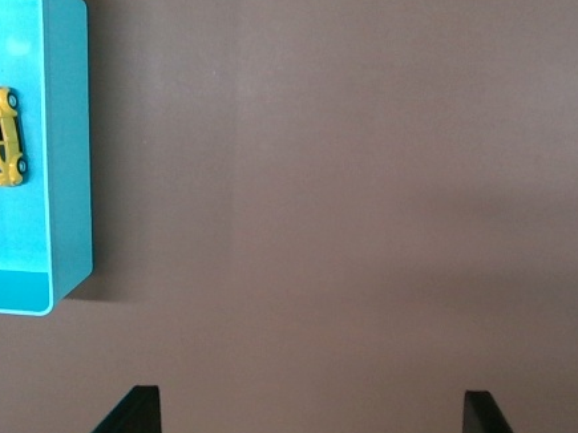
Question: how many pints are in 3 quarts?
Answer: there are 6 pints in 3 quarts.

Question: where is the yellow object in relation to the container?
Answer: the yellow object is inside the blue container.

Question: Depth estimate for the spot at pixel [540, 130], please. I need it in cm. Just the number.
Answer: 53.1

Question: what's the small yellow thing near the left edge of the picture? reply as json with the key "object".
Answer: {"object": "toy car"}

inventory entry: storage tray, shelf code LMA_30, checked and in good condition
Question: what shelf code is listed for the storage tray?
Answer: the shelf code listed is LMA_30.

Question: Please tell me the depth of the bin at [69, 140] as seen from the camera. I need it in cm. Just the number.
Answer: 54.0

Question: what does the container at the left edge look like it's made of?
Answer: it looks like it's made of plastic.

